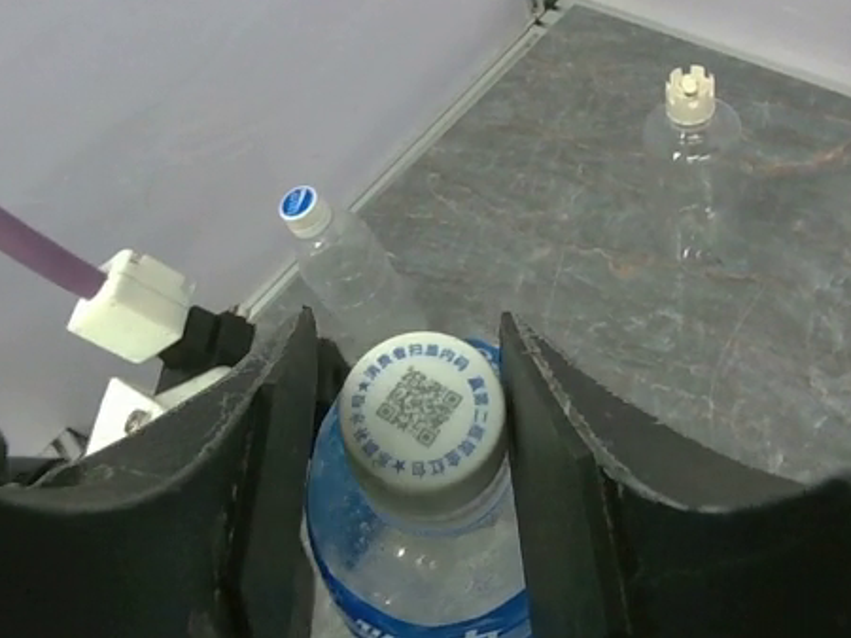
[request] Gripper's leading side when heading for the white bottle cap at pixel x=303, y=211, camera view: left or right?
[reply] Left.
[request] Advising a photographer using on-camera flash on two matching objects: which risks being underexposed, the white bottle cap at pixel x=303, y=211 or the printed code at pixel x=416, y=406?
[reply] The white bottle cap.
